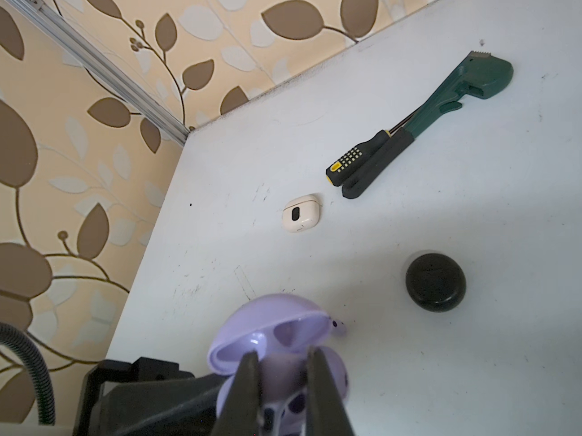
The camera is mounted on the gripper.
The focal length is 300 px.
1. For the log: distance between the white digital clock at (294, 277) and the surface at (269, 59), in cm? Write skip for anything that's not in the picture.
skip
